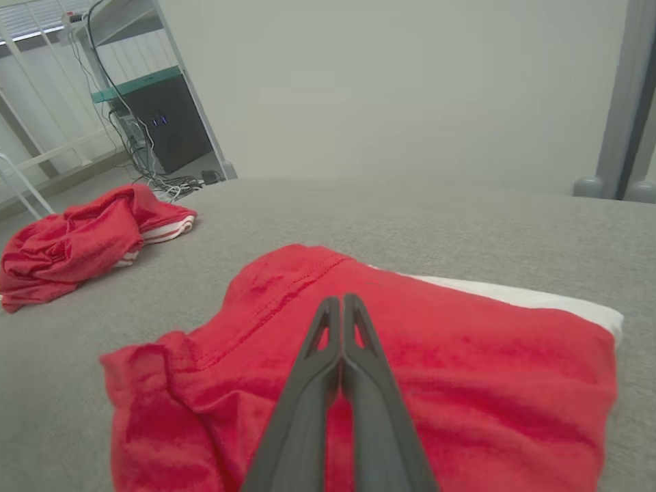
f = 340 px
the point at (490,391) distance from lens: 102 mm
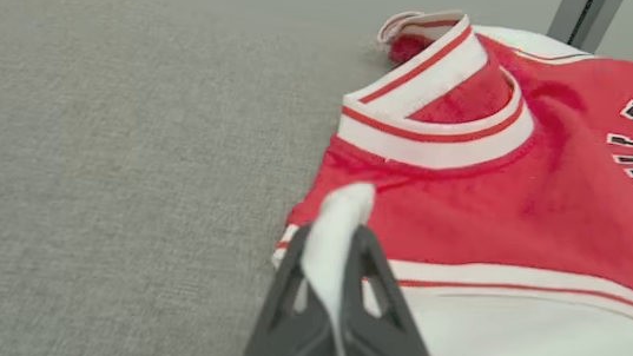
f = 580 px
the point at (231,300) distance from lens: 184 mm
